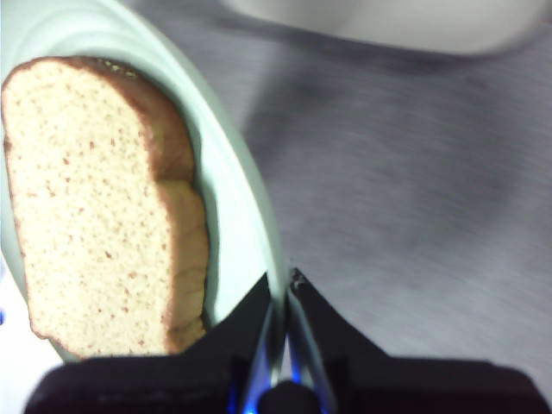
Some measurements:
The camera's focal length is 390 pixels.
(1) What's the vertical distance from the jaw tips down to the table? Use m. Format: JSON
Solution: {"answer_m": 0.153}
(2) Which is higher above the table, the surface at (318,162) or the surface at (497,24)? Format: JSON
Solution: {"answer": "surface at (497,24)"}
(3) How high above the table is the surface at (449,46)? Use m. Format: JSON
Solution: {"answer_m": 0.025}
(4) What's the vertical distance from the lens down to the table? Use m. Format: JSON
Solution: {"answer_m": 0.276}
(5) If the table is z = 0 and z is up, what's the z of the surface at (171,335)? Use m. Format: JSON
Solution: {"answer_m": 0.154}
